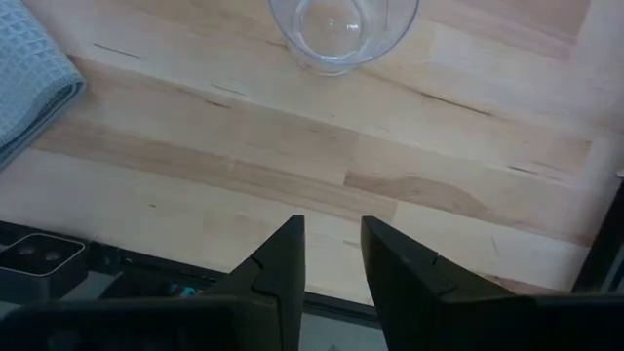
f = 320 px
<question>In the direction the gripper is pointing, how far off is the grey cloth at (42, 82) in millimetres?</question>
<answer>~120 mm</answer>
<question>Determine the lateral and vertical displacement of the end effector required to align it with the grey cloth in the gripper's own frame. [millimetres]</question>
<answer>Left 188 mm, up 39 mm</answer>
